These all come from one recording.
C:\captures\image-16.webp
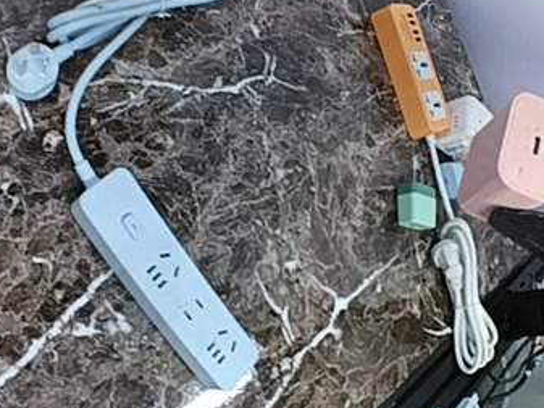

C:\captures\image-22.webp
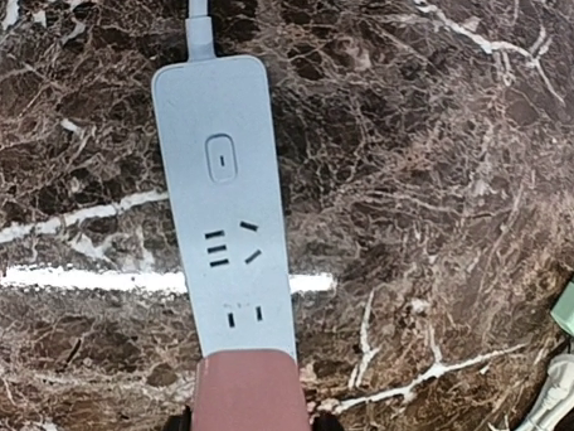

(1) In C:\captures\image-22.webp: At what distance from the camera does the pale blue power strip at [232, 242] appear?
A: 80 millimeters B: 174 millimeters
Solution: B
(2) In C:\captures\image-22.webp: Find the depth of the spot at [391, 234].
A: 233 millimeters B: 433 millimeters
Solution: A
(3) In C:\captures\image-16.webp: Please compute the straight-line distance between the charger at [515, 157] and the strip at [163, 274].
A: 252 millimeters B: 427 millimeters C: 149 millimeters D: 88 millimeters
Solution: A
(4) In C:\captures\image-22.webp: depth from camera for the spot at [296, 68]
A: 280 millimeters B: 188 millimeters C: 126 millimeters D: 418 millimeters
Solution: B
